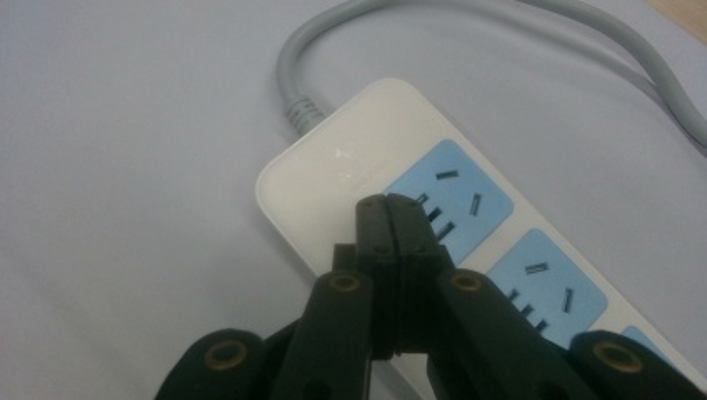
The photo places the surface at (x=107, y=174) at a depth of 5.8 inches.
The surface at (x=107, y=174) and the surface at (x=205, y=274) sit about 2.3 inches from each other.
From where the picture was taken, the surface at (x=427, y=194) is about 4.8 inches away.
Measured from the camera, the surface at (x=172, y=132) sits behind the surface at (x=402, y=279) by 2.9 inches.
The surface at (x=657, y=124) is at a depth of 6.5 inches.
